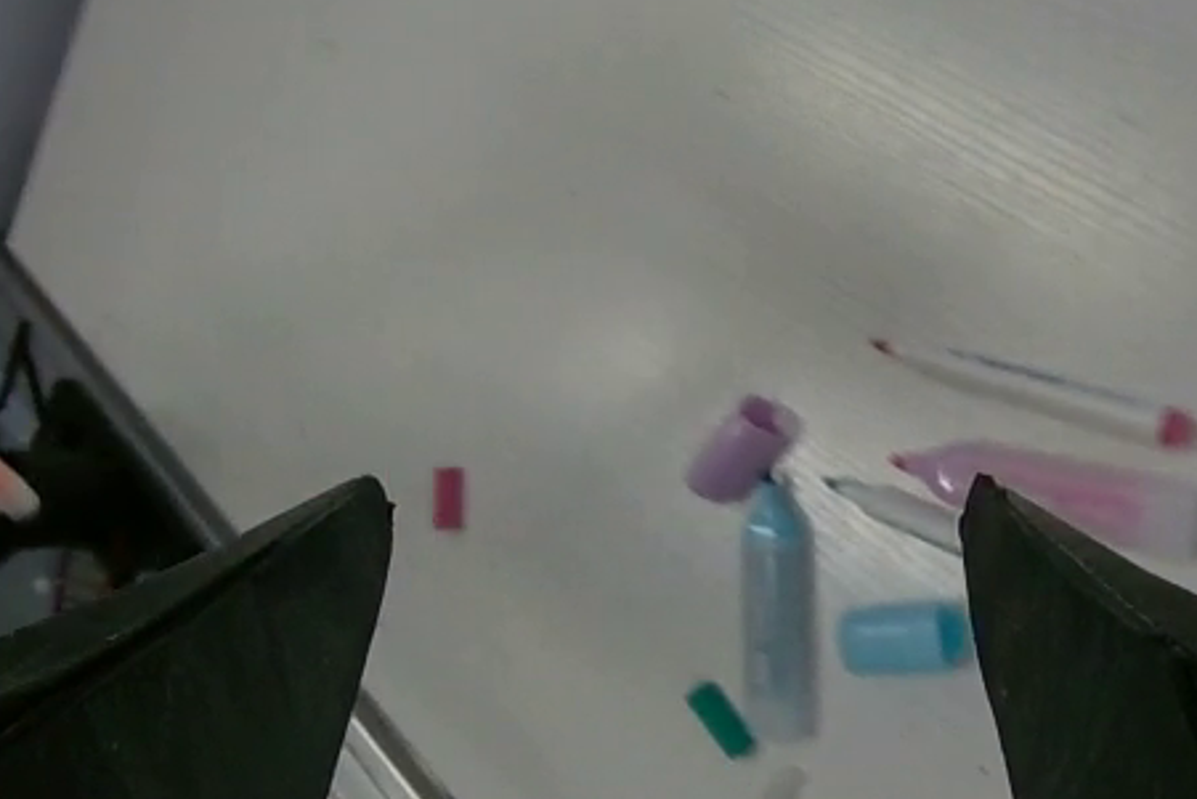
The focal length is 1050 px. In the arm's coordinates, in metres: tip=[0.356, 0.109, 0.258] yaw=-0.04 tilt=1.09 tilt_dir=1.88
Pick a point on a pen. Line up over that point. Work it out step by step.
Pen: pixel (895, 508)
Spot straight below the gripper: (1093, 499)
Error right in the image ≈ -0.071 m
Error up in the image ≈ -0.004 m
Image right, in the arm's axes = (cos(yaw), sin(yaw)) = (cos(-0.04), sin(-0.04)) = (0.999, -0.040)
Image up, in the arm's axes = (-sin(yaw), cos(yaw)) = (0.040, 0.999)
Move = error right · image right + error up · image up = -0.071 · (0.999, -0.040) + (-0.004) · (0.040, 0.999) = (-0.071, -0.001) m
Target = tip + move = (0.356, 0.109) + (-0.071, -0.001) = (0.285, 0.108) m
Distance to move = √((-0.071)² + (-0.001)²) = 0.071 m
Lined up already (within 0.02 m)? 0.071 ≥ 0.02, so no
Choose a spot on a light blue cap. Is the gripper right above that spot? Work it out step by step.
Light blue cap: pixel (885, 635)
Spot straight below the gripper: (1093, 499)
Error right in the image ≈ -0.071 m
Error up in the image ≈ -0.049 m
Image right, in the arm's axes = (cos(yaw), sin(yaw)) = (cos(-0.04), sin(-0.04)) = (0.999, -0.040)
Image up, in the arm's axes = (-sin(yaw), cos(yaw)) = (0.040, 0.999)
Move = error right · image right + error up · image up = -0.071 · (0.999, -0.040) + (-0.049) · (0.040, 0.999) = (-0.073, -0.046) m
Target = tip + move = (0.356, 0.109) + (-0.073, -0.046) = (0.283, 0.063) m
Distance to move = √((-0.073)² + (-0.046)²) = 0.086 m
Lined up (within 0.02 m)? 0.086 ≥ 0.02, so no
